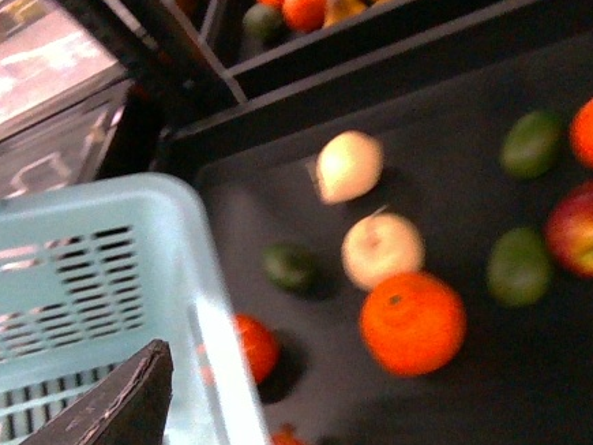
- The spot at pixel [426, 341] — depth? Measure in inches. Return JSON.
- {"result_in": 18.9}
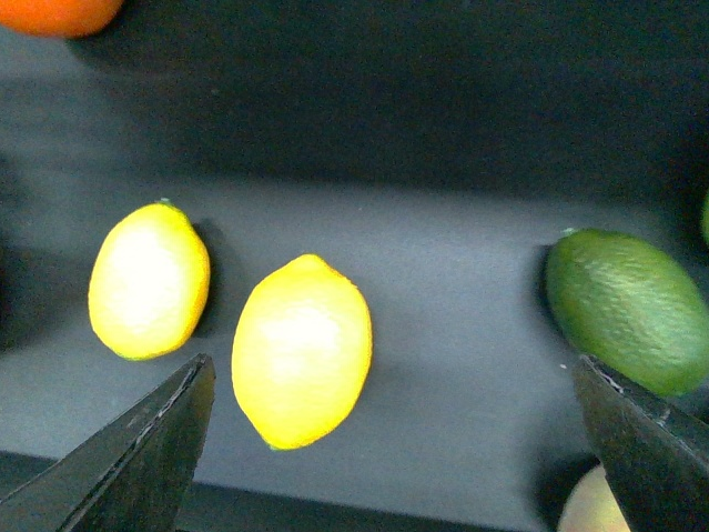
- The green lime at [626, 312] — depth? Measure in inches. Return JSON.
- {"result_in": 7.3}
